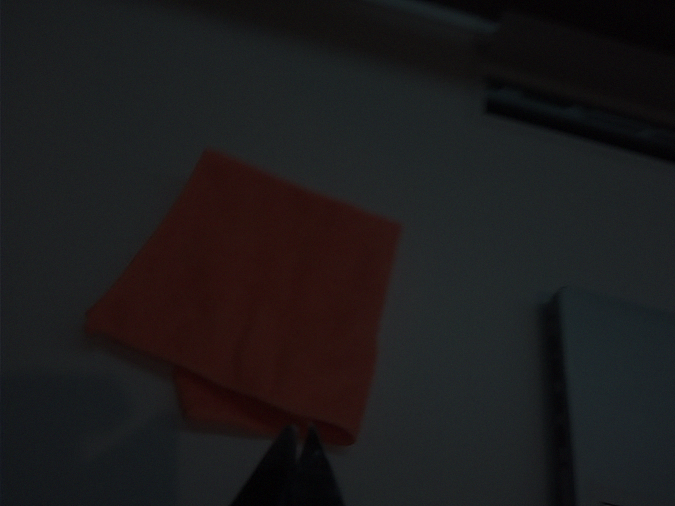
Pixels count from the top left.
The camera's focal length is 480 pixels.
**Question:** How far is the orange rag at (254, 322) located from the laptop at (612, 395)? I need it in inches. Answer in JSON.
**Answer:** {"result_in": 9.1}

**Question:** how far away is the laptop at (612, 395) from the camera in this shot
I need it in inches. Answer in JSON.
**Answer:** {"result_in": 12.0}

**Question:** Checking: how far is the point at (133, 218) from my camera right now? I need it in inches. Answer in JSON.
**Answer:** {"result_in": 13.2}

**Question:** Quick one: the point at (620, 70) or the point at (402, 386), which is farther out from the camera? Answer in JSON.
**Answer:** {"result": "point at (620, 70)"}

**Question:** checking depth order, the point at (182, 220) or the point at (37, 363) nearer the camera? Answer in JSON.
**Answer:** {"result": "point at (37, 363)"}

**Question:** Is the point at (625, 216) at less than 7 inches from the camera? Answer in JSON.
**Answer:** {"result": false}

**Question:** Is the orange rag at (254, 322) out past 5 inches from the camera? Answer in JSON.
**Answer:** {"result": true}

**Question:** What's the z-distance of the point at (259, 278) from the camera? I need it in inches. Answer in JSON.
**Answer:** {"result_in": 12.3}

